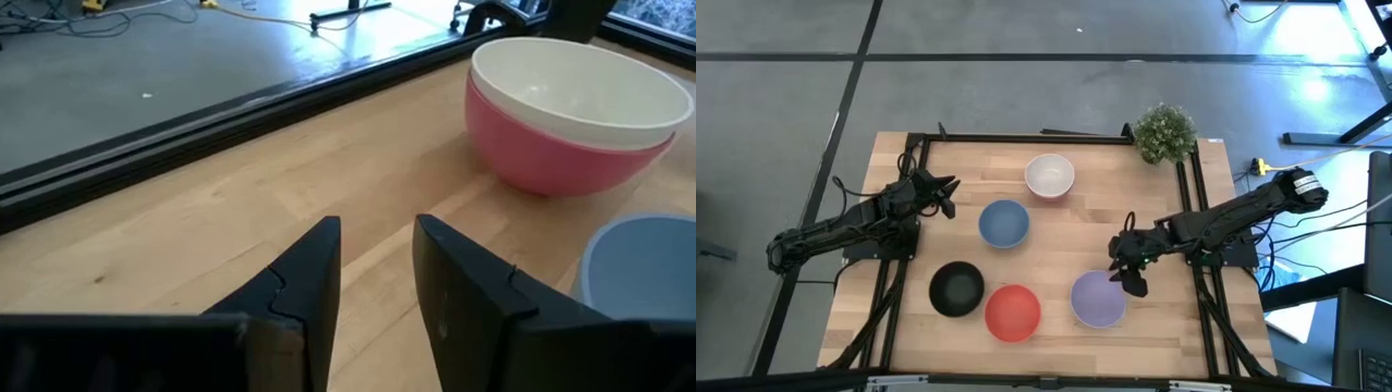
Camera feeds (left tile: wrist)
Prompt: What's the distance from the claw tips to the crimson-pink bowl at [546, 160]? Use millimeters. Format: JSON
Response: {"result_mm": 228}

